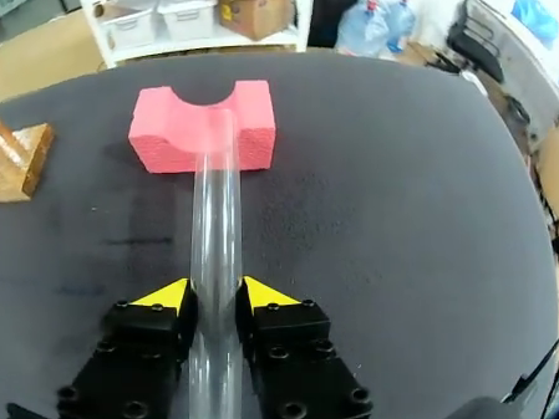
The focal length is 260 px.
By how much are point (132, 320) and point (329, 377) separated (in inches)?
2.39

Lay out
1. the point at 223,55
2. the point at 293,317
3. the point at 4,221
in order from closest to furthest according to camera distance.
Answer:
the point at 293,317 → the point at 4,221 → the point at 223,55

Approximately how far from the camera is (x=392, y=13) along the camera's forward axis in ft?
4.183

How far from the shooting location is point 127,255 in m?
0.133

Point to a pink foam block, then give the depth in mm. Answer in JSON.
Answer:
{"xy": [206, 127], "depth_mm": 143}

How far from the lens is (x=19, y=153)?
13.0 cm

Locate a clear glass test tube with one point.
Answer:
(218, 208)

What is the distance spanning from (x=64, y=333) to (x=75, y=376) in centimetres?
2.8

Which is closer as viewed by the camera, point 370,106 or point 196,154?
point 196,154

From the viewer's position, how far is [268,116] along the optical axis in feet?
0.446

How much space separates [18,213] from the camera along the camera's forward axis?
0.413 feet

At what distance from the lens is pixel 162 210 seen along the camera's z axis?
0.484 ft

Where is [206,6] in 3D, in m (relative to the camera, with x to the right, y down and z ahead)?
(-0.309, -0.993, 0.970)

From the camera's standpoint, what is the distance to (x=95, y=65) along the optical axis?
1.276 m

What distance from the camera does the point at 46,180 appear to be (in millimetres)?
141

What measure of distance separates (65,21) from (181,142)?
3.367 meters

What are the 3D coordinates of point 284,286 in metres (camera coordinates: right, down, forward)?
(0.004, 0.042, 0.140)

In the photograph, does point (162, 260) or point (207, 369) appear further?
point (162, 260)

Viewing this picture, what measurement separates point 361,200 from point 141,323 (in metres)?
0.144
